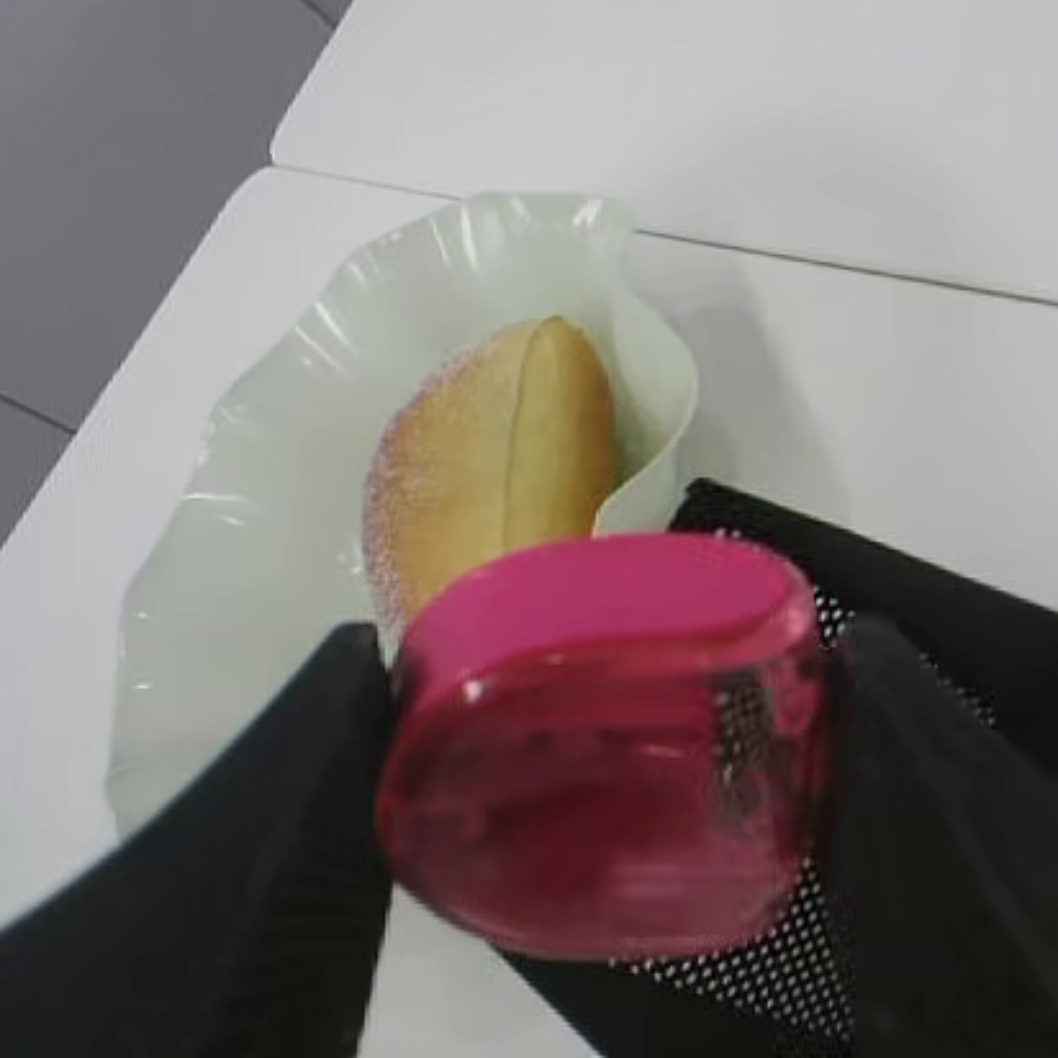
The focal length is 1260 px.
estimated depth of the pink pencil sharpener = 10.4 centimetres
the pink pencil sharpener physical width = 3.6 centimetres
